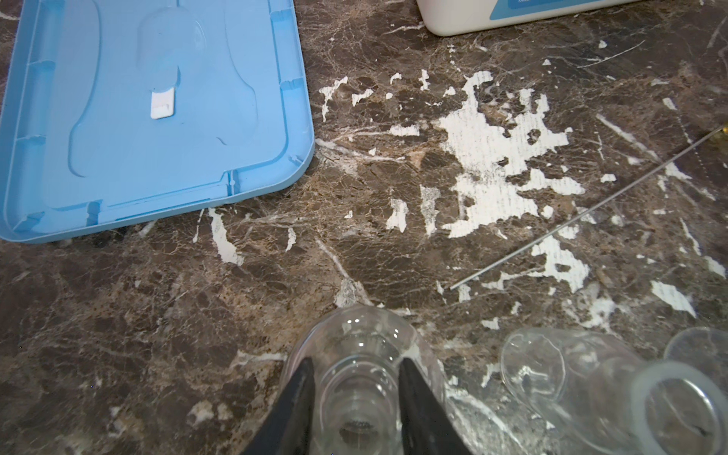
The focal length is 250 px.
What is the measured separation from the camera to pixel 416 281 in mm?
175

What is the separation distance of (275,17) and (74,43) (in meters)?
0.191

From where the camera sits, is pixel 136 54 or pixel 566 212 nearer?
pixel 566 212

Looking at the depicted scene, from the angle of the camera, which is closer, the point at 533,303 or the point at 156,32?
the point at 533,303

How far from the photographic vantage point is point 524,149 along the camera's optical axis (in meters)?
0.197

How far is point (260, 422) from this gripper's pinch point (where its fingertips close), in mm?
105

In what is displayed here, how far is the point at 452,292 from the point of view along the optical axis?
0.565 feet

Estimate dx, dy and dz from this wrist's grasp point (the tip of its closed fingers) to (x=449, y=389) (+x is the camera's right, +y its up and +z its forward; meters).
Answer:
(0.059, -0.043, 0.063)

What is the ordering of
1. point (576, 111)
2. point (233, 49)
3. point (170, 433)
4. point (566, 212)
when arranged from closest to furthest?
point (170, 433), point (566, 212), point (576, 111), point (233, 49)

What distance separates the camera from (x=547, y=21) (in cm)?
22.8

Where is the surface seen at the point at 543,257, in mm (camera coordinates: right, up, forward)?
(130, -20, 176)

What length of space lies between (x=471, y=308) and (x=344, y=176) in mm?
125

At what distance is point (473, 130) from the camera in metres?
0.203

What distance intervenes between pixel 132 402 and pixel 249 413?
7.7cm

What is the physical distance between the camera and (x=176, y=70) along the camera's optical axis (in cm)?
22.4

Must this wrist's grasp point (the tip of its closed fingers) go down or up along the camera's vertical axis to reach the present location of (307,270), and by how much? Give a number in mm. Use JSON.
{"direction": "up", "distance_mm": 22}

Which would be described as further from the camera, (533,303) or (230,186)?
(230,186)

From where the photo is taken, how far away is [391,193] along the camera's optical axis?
192 mm

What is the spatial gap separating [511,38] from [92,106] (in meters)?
0.369

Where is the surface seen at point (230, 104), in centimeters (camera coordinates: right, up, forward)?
(-10.4, 9.5, 21.3)

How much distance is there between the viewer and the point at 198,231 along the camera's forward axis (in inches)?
7.55

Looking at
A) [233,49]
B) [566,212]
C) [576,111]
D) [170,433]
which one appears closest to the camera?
[170,433]

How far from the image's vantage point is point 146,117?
0.701 ft

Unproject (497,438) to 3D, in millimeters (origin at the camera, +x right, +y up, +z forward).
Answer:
(84, -116, 149)

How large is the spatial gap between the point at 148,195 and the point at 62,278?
0.082 metres

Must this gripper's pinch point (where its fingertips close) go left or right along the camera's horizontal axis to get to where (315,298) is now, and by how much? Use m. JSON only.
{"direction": "left", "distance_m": 0.026}

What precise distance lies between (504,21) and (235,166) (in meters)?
0.249
